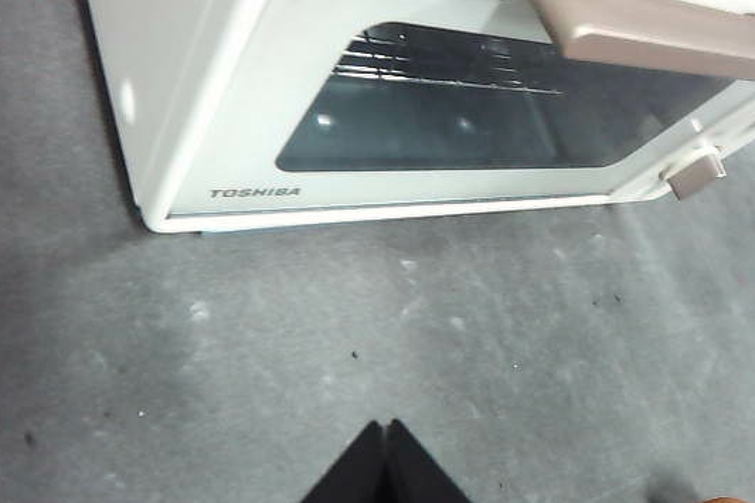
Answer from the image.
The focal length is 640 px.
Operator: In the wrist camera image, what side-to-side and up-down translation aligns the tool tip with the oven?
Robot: The sideways and vertical offset from the gripper's axis to the oven is 1.1 inches left and 2.3 inches up.
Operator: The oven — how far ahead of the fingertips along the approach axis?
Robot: In the pointing direction, the distance still to close between the jaws and the oven is 4.6 inches.
